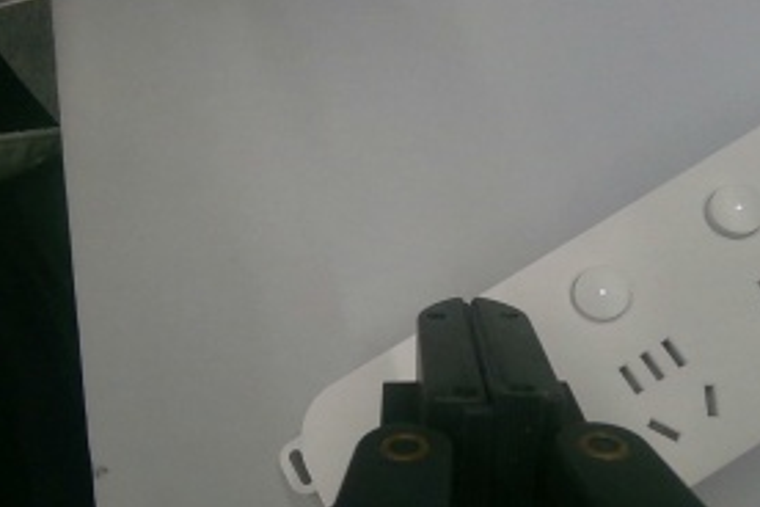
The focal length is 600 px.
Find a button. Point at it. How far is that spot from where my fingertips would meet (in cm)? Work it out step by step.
Where the fingertips would meet: at (451, 346), depth ≈ 11.2 cm
Button: at (598, 290), depth ≈ 15.7 cm
Ahead = object depth - fingertip depth = 15.7 - 11.2 = 4.5 cm
Right of the fingertips ≈ 4.2 cm
Down from the fingertips ≈ -1.2 cm
Total distance = √(ahead² + right² + down²) = √(4.5² + 4.2² + (-1.2)²) = 6.3 cm
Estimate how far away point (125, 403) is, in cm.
19.7
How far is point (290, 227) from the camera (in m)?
0.207
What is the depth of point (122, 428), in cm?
19.5
